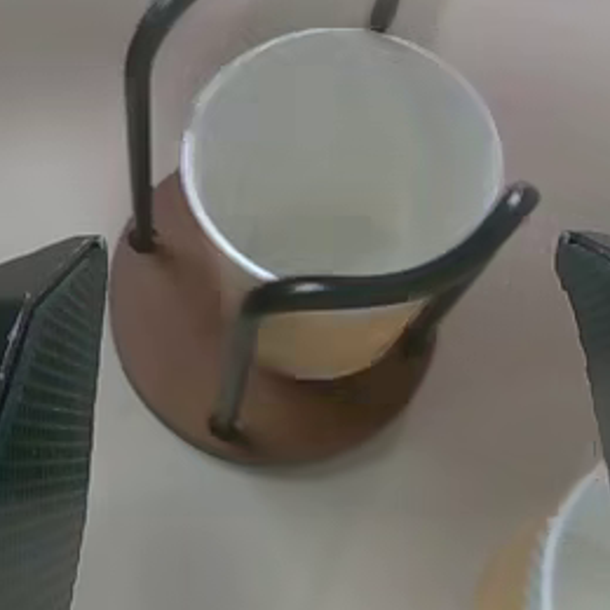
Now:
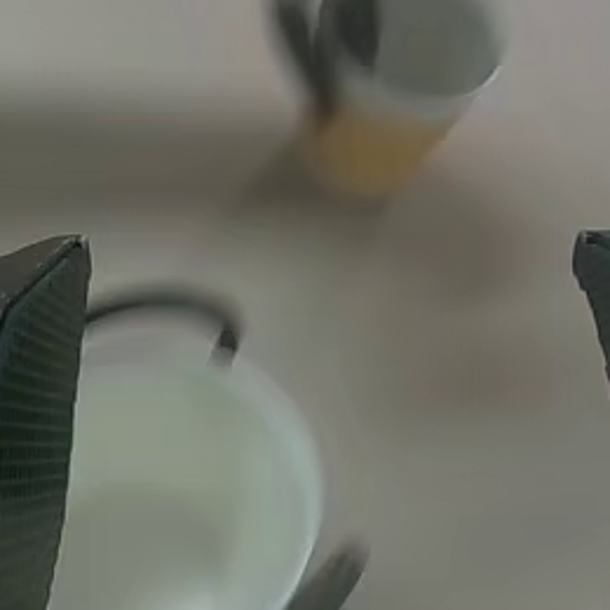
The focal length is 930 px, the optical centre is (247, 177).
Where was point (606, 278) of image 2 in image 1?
on the gripper
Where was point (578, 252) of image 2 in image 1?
on the gripper
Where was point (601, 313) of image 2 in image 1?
on the gripper
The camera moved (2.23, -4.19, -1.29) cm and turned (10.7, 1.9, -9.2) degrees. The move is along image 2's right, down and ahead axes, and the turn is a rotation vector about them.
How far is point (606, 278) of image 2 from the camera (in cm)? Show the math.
Same point in image 1: it moves with the camera, so can't triangulate
Estimated depth ~ 9.7 cm
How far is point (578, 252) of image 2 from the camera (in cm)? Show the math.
Same point in image 1: it moves with the camera, so can't triangulate
Estimated depth ~ 10.3 cm
